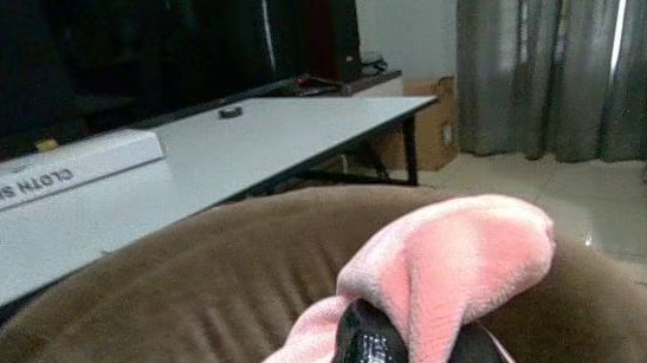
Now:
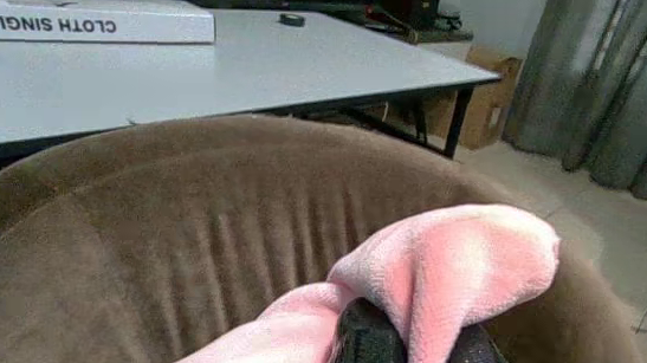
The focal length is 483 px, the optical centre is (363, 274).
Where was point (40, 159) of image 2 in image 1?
[27, 314]
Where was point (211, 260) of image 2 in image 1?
[213, 356]
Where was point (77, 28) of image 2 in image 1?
[37, 186]
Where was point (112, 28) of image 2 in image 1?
[68, 175]
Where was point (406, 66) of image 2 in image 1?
[345, 118]
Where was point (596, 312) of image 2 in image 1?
[599, 281]
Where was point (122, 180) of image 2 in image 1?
[107, 308]
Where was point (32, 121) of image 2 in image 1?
[11, 282]
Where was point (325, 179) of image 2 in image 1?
[299, 243]
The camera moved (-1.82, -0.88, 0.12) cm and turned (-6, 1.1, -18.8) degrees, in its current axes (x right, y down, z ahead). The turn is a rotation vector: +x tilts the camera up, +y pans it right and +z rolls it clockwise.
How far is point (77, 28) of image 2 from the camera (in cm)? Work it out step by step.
Same point in image 1: (37, 186)
Lens distortion: small
Without the rotation = (37, 186) rotated by (6, -1.1, 18.8) degrees = (68, 24)
Shift in x = 68 - 77 = -9 px, too small to triangulate
Depth by eye ~ 81.3 cm
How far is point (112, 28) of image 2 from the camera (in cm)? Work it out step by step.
Same point in image 1: (68, 175)
Lens distortion: small
Without the rotation = (68, 175) rotated by (6, -1.1, 18.8) degrees = (102, 23)
Shift in x = 102 - 112 = -10 px
Pixels from centre = 102 - 363 = -261 px
Depth = (focal length * move right - pixels from centre * move ahead) / shift = (483 * (-1.82) - (-261) * 0.12) / (-10) = (-879.06 - (-31.32)) / (-10) = -847.74 / (-10) = 84.8 cm
